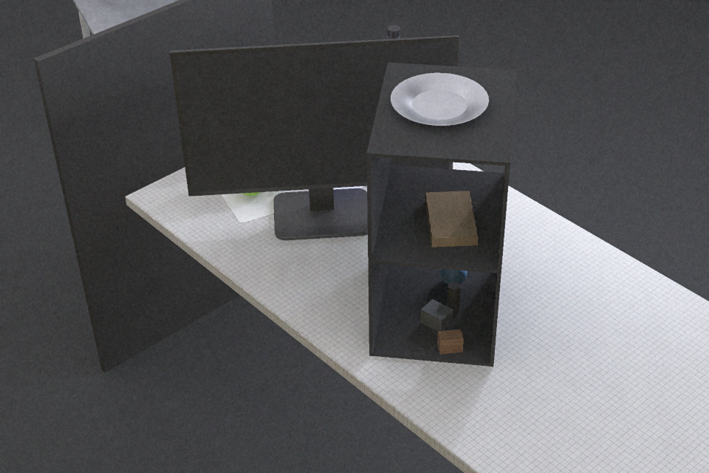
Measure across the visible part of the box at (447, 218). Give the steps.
Physical size ≈ 8.8 cm
Endpoints: (427, 219), (474, 218)
Size in pixels = √((474 − 427)² + (219 − 218)²) = 47 px
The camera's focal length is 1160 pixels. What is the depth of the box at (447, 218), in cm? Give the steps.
Depth = focal length × physical size ÷ size in pixels = 1160 × 8.8 ÷ 47 = 217.2 cm
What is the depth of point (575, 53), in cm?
477.8
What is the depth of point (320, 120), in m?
2.492
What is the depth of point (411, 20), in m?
5.020
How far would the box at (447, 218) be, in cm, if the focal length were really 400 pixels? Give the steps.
Depth = focal length × physical size ÷ size in pixels = 400 × 8.8 ÷ 47 = 74.9 cm
